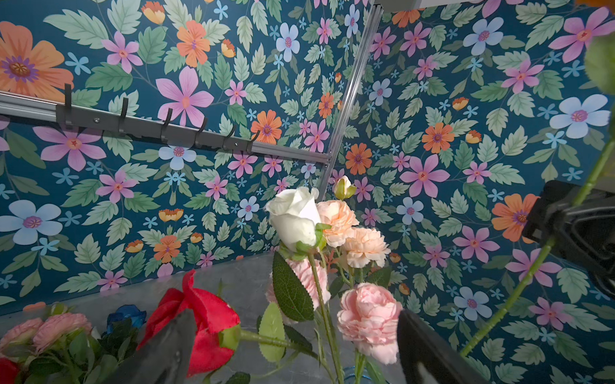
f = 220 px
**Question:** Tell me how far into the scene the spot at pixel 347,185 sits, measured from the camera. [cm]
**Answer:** 33.1 cm

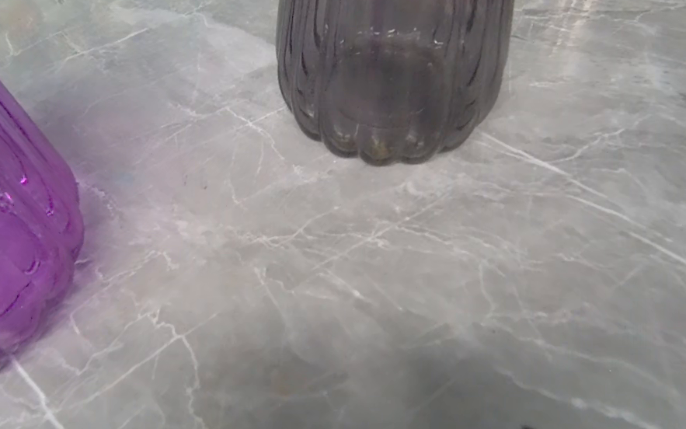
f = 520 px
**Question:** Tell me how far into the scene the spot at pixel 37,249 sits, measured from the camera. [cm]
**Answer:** 16.8 cm

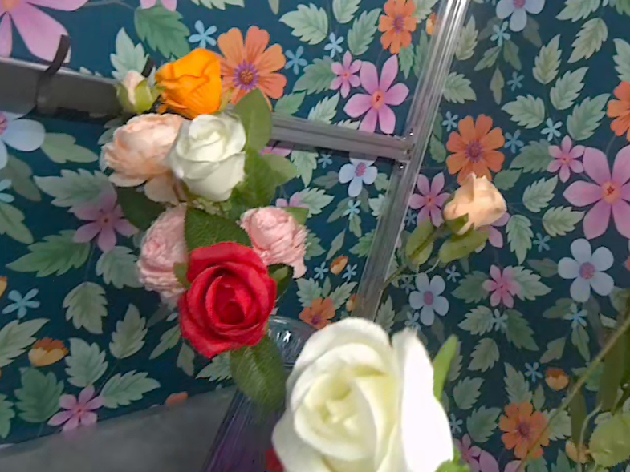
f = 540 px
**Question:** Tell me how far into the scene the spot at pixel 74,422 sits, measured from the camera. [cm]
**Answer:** 78.7 cm

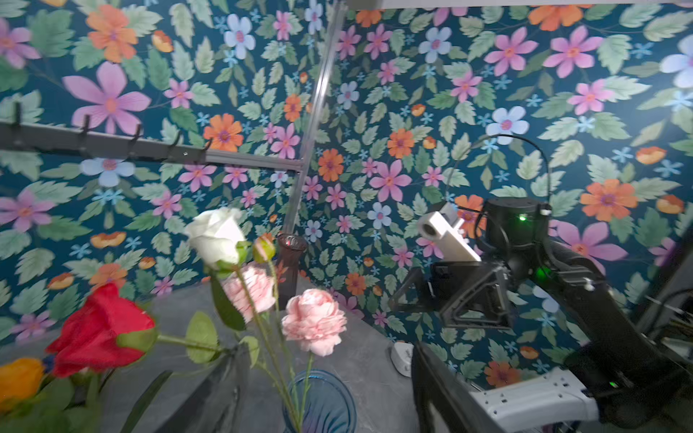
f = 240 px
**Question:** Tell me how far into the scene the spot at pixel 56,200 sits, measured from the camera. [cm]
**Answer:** 47.7 cm

